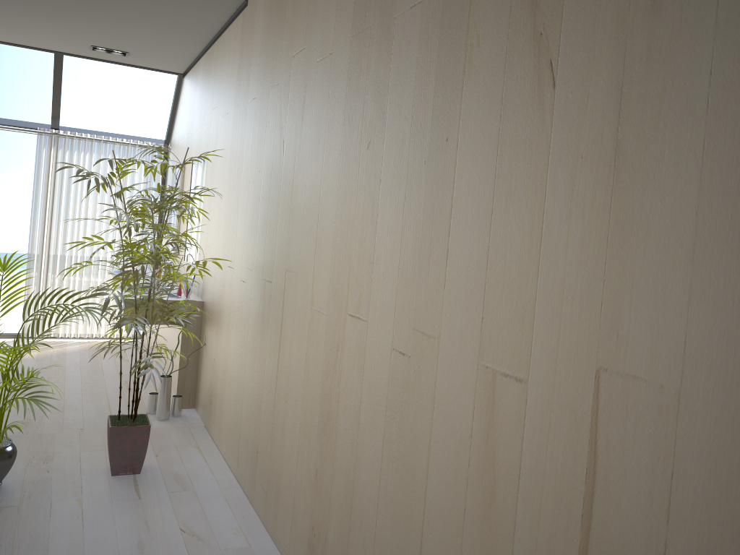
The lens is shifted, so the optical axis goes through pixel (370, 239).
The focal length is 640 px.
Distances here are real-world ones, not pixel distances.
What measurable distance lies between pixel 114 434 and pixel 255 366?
2.65 feet

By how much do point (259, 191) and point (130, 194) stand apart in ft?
12.4

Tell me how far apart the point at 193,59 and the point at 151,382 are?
281 cm

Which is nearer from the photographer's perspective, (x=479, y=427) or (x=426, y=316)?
(x=479, y=427)

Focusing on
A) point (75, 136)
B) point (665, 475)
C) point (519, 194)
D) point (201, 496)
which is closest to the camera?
point (665, 475)

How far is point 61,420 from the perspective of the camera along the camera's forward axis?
13.4 feet

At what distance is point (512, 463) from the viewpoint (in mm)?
1382

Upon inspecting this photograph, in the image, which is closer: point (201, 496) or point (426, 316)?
point (426, 316)

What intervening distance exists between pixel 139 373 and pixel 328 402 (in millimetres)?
1519

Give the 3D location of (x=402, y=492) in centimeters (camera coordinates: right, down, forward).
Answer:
(9, 71, 180)

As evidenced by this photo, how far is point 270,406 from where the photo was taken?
2.97m

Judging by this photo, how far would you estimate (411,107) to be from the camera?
193 centimetres

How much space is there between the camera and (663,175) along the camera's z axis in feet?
3.55

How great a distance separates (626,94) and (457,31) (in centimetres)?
66

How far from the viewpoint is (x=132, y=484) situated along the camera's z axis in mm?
3227

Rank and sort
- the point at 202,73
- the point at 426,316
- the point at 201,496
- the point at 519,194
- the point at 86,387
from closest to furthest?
1. the point at 519,194
2. the point at 426,316
3. the point at 201,496
4. the point at 86,387
5. the point at 202,73

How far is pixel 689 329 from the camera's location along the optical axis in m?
1.02

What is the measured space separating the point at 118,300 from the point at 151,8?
229cm

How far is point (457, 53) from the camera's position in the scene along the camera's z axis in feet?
5.62

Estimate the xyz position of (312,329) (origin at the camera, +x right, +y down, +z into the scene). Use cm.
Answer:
(-23, 36, 255)

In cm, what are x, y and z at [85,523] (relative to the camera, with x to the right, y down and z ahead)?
(-124, 124, 279)

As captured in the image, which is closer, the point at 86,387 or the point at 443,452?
the point at 443,452

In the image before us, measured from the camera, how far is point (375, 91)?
2173 mm
